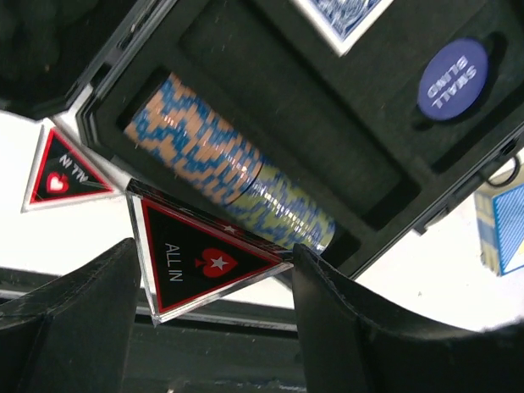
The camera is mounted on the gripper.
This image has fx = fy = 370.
At full length, the blue-and-yellow chip roll measures close to 11.9cm.
The real width of the blue-and-yellow chip roll is roughly 3.8cm.
The depth of the blue-and-yellow chip roll is 19.3cm.
